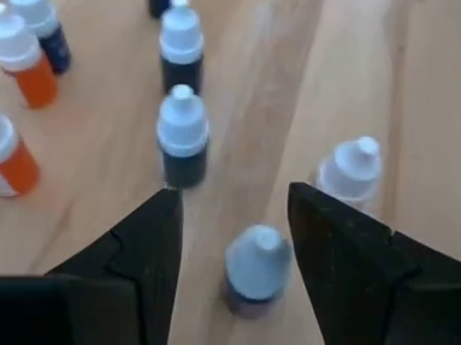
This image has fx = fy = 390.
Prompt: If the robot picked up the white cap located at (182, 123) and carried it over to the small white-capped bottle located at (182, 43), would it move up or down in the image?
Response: up

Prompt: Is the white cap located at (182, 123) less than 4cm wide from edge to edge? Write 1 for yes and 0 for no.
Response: 1

